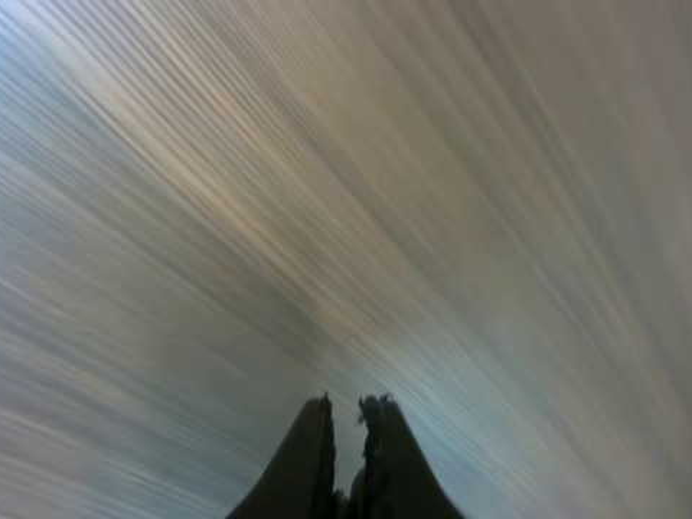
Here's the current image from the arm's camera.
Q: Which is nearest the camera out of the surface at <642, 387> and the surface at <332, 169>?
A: the surface at <332, 169>
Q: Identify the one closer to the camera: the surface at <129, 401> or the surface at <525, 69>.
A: the surface at <129, 401>
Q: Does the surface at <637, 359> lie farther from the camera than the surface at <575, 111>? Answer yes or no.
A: yes
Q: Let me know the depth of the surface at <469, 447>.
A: 25.7 cm
